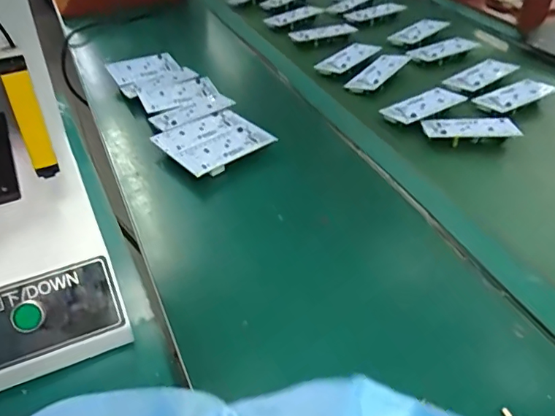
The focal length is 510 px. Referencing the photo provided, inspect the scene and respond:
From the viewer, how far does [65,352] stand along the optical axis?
47.0 centimetres

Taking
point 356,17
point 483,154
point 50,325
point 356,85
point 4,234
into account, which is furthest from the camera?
point 356,17

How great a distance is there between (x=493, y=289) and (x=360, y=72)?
0.442m

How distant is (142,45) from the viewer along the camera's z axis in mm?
1101

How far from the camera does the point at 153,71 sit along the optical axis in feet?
2.600

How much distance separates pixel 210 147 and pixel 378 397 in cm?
39.8

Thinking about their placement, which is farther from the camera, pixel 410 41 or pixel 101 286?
pixel 410 41

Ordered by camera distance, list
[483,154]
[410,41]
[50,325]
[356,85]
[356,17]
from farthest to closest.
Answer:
[356,17] > [410,41] > [356,85] > [483,154] > [50,325]

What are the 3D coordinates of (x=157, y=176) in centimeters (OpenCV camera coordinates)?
(-14.9, -4.0, 62.9)

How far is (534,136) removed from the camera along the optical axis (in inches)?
27.54

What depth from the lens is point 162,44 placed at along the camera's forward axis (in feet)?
3.865

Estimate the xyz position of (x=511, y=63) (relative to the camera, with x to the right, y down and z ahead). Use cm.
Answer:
(37.1, -23.0, 84.6)

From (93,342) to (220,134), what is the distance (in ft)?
1.018

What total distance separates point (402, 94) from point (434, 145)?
12.0cm

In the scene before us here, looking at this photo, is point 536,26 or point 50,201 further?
point 536,26

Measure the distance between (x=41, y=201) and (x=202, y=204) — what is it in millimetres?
177

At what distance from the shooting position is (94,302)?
1.574 feet

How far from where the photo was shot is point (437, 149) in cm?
68.8

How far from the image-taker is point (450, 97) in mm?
751

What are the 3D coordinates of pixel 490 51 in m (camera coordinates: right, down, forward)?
(0.359, -0.266, 0.898)

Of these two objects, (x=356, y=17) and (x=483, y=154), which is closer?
(x=483, y=154)

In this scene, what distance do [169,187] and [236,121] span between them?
145 millimetres

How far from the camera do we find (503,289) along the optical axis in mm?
498
